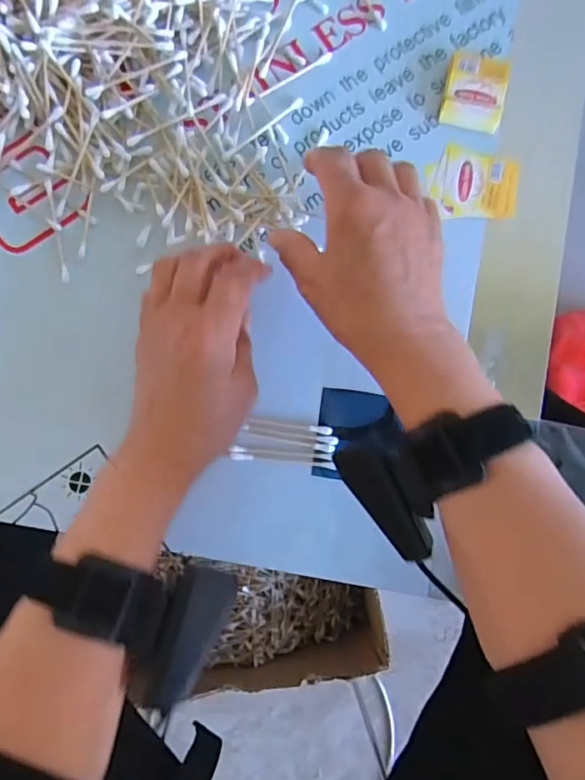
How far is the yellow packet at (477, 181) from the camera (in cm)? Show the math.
Endpoints: (423, 180), (519, 180)
Real size ≈ 6.7 cm
Apparent size = 519 − 423 = 96 px
Focal length ≈ 540 px
Distance from the camera = focal length × real size ÷ apparent size = 540 × 6.7 ÷ 96 = 37.7 cm
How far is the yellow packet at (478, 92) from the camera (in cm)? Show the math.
Endpoints: (482, 55), (467, 130)
Real size ≈ 5.3 cm
Apparent size = √((482 − 467)² + (130 − 55)²) = 76 px
Distance from the camera = focal length × real size ÷ apparent size = 540 × 5.3 ÷ 76 = 37.7 cm
